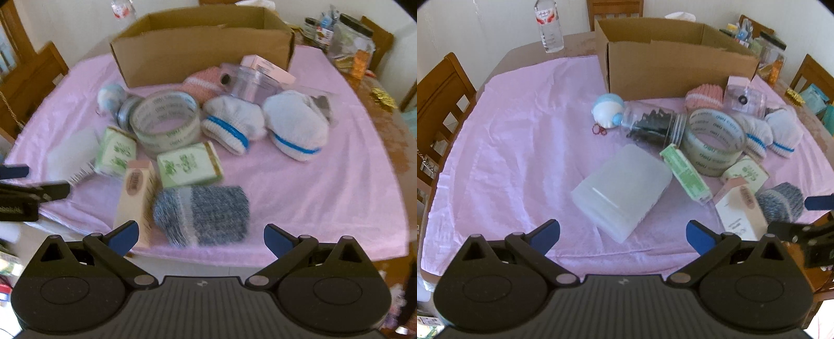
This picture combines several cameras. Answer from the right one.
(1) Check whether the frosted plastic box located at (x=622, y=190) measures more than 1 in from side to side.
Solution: yes
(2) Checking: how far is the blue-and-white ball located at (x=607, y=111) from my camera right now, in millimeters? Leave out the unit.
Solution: 243
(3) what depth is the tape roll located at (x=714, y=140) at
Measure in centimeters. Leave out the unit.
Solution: 26.4
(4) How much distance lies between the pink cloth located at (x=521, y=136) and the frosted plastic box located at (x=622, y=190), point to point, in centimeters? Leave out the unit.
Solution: 19.3
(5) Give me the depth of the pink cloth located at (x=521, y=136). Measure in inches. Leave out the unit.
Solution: 10.4
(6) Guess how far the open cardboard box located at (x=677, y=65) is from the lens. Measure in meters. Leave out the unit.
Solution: 0.259
